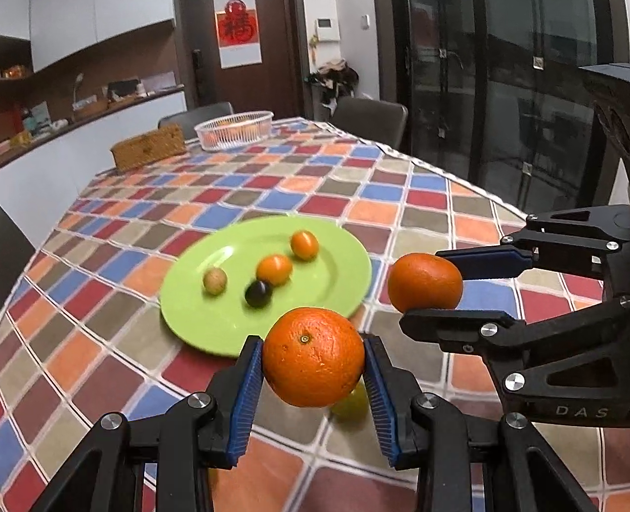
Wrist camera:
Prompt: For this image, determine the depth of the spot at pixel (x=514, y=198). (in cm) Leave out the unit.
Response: 124

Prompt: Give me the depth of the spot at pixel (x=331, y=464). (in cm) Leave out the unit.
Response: 16

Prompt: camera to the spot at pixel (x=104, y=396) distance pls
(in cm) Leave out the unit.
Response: 20

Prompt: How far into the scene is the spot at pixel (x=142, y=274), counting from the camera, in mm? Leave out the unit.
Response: 353

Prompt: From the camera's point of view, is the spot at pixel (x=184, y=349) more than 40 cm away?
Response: No

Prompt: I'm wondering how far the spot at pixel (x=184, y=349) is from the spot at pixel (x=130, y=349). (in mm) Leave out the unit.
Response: 64

